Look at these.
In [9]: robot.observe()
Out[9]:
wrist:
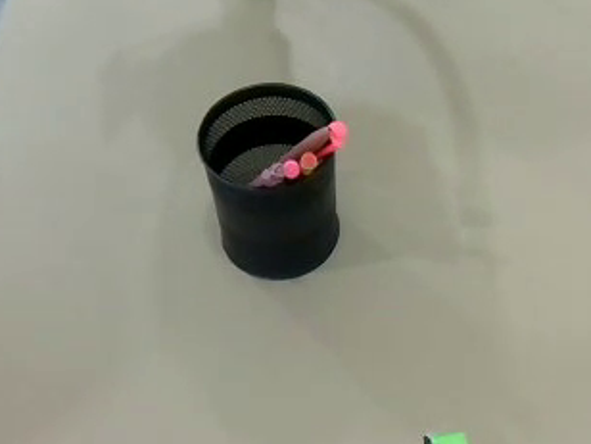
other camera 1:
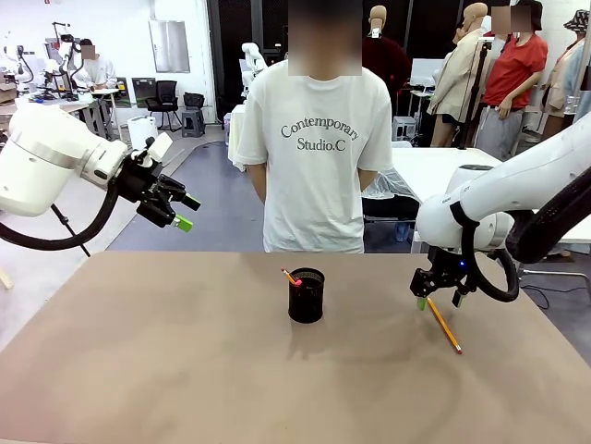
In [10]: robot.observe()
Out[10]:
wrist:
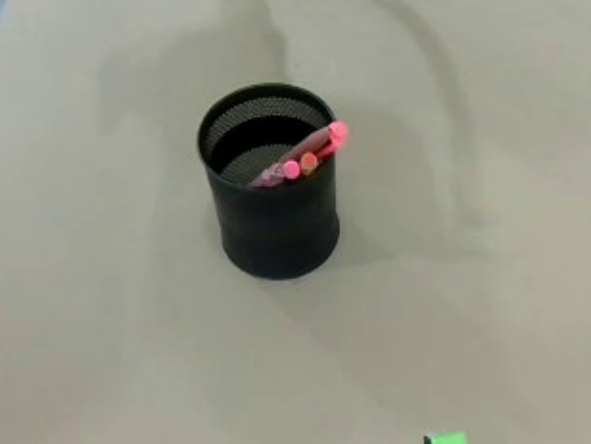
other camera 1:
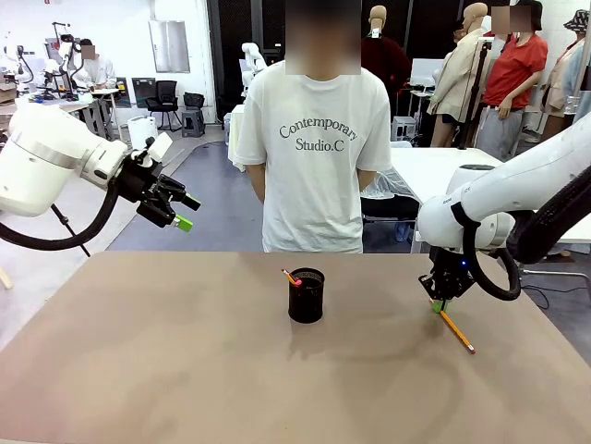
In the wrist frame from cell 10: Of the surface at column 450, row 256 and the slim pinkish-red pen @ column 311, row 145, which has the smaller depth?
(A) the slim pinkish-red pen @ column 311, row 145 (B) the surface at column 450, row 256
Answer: (A)
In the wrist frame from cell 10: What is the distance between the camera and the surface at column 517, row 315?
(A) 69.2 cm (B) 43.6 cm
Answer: (B)
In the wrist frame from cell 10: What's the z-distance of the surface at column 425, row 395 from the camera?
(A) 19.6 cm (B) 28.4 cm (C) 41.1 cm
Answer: (C)
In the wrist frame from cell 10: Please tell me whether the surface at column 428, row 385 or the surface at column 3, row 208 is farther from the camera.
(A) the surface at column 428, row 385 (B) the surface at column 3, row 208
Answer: (B)
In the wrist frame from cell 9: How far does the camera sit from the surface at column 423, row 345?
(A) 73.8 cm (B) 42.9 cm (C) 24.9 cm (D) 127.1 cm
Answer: (B)
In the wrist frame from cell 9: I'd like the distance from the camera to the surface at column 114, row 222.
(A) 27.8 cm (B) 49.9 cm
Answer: (B)
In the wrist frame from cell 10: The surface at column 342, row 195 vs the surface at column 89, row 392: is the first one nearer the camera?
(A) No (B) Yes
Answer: (A)
